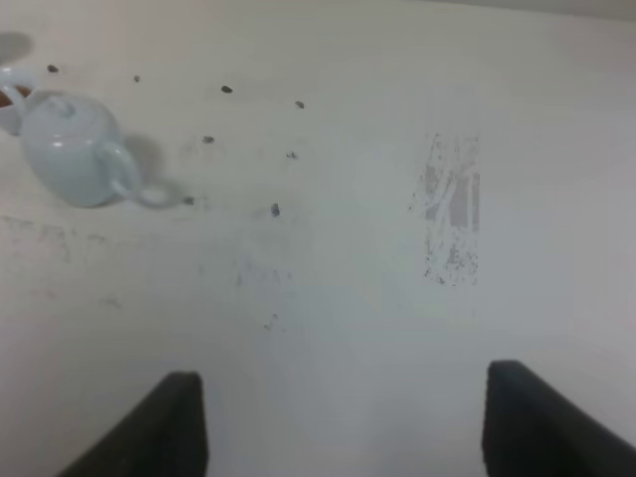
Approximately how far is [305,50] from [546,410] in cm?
56.5

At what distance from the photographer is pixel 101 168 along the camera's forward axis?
1.462 ft

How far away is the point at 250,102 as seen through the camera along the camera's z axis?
56.3 cm

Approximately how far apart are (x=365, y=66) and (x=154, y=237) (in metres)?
0.28

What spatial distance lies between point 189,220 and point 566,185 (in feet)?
1.01

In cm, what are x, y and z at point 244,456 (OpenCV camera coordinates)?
(-4.3, 12.8, 35.4)

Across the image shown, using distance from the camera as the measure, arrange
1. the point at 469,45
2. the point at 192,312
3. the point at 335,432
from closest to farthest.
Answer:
the point at 335,432 < the point at 192,312 < the point at 469,45

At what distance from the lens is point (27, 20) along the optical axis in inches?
25.46

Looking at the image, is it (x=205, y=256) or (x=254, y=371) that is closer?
(x=254, y=371)

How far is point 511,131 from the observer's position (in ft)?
1.78

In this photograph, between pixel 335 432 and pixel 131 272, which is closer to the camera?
pixel 335 432

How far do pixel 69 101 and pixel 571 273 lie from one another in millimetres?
385

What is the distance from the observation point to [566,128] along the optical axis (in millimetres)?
546

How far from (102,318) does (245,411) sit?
123 mm

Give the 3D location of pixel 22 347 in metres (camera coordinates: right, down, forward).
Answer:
(-0.194, 0.072, 0.399)

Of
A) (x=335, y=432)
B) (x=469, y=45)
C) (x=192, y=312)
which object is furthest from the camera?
(x=469, y=45)

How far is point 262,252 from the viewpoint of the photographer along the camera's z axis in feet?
1.48

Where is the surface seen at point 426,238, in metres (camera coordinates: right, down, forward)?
(0.083, 0.000, 0.461)

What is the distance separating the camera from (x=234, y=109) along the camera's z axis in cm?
55.7

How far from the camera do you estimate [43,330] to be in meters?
0.41

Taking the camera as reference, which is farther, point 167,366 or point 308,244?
point 308,244

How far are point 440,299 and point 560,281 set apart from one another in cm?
8.9

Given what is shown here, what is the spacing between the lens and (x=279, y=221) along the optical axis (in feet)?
1.55
